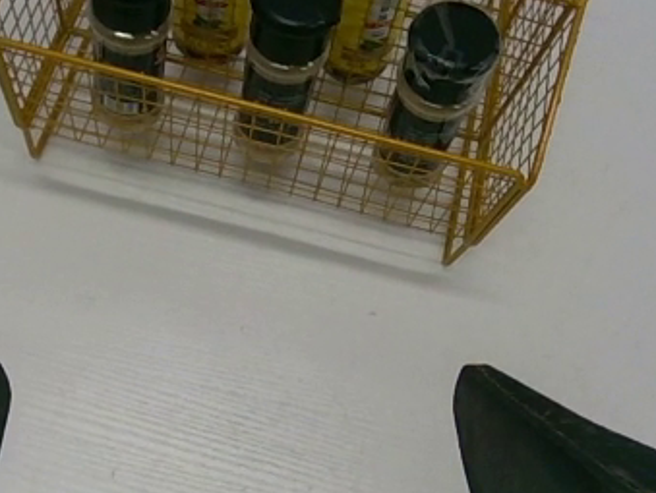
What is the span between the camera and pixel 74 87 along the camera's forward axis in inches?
17.91

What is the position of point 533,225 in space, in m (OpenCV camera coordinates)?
(0.123, -0.012, 0.470)

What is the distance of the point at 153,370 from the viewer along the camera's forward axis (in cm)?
39.8

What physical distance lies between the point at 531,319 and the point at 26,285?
0.940 feet

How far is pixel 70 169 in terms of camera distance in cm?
43.7

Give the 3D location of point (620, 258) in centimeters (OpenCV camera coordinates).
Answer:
(17.4, 0.8, 47.0)

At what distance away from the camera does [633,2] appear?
55.4 cm

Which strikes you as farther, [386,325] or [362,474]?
[386,325]

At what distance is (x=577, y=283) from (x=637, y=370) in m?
0.059

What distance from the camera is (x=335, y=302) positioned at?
0.430 meters

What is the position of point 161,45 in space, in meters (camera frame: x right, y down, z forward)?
(-0.078, -0.094, 0.355)

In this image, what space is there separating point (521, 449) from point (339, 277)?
1.060ft

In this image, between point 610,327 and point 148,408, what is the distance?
0.877 ft

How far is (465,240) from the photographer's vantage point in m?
0.419

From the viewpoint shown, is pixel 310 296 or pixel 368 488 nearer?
pixel 368 488

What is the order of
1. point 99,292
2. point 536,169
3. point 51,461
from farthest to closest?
point 99,292 > point 51,461 > point 536,169

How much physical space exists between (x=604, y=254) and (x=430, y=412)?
5.91 inches

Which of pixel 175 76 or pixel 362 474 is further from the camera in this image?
pixel 175 76

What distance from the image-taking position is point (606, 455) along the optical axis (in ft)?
0.318

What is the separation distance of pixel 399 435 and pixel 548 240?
6.03 inches

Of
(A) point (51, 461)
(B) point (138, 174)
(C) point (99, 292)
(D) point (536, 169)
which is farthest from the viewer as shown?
(B) point (138, 174)

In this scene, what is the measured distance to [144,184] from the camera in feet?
1.443

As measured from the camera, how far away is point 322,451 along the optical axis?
0.395 meters
